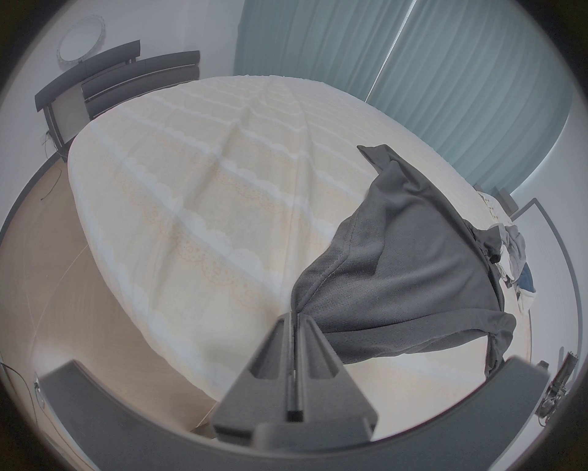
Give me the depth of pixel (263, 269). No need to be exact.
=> About 0.11 m
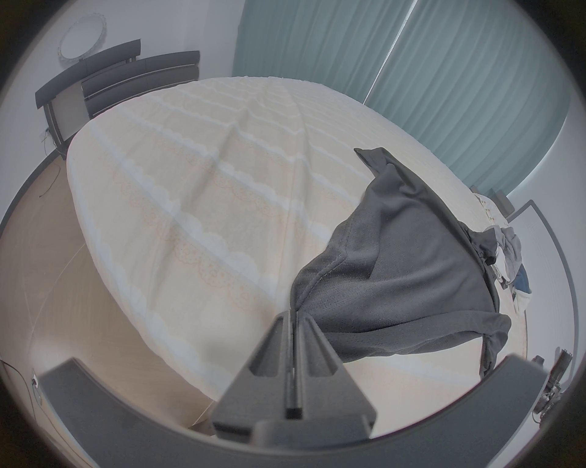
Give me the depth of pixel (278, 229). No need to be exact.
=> About 0.14 m
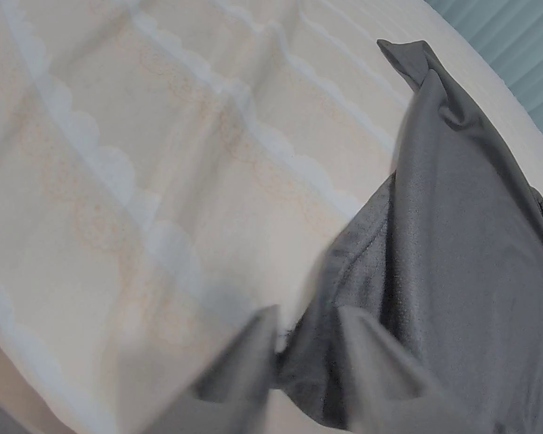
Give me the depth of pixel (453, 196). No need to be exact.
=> About 0.16 m
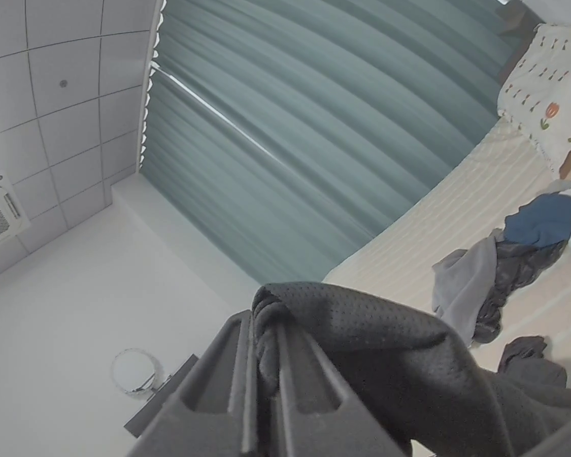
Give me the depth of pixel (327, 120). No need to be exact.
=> About 1.68 m
